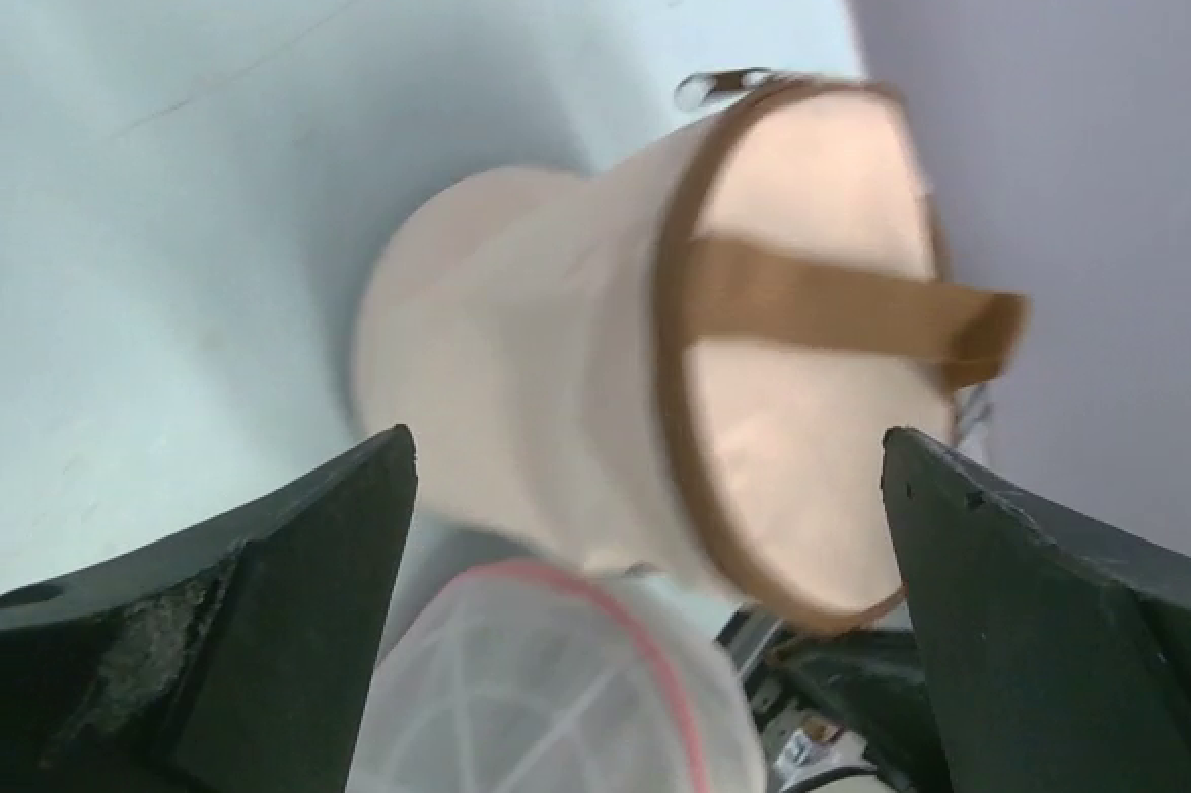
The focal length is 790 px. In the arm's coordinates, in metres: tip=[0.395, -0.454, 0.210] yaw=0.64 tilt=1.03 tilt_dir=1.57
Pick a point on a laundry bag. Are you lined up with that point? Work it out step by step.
Laundry bag: pixel (652, 362)
Where the gripper would land if it went straight down: (284, 347)
Offset right in the image ≈ 0.034 m
Offset up in the image ≈ 0.007 m
Image right, in the arm's axes = (cos(yaw), sin(yaw)) = (cos(0.64), sin(0.64)) = (0.802, 0.597)
Image up, in the arm's axes = (-sin(yaw), cos(yaw)) = (-0.597, 0.802)
Move = offset right · image right + offset up · image up = 0.034 · (0.802, 0.597) + 0.007 · (-0.597, 0.802) = (0.023, 0.026) m
Goal = tip + move = (0.395, -0.454) + (0.023, 0.026) = (0.418, -0.428) m
Distance to move = √(0.023² + 0.026²) = 0.035 m
Lined up (within 0.02 m)? 0.035 ≥ 0.02, so no
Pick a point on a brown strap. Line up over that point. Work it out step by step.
Brown strap: pixel (751, 291)
Where the gripper would land if it went straight down: (284, 347)
Offset right in the image ≈ 0.062 m
Offset up in the image ≈ 0.023 m
Image right, in the arm's axes = (cos(yaw), sin(yaw)) = (cos(0.64), sin(0.64)) = (0.802, 0.597)
Image up, in the arm's axes = (-sin(yaw), cos(yaw)) = (-0.597, 0.802)
Move = offset right · image right + offset up · image up = 0.062 · (0.802, 0.597) + 0.023 · (-0.597, 0.802) = (0.036, 0.055) m
Goal = tip + move = (0.395, -0.454) + (0.036, 0.055) = (0.431, -0.399) m
Distance to move = √(0.036² + 0.055²) = 0.066 m
Lined up already (within 0.02 m)? 0.066 ≥ 0.02, so no
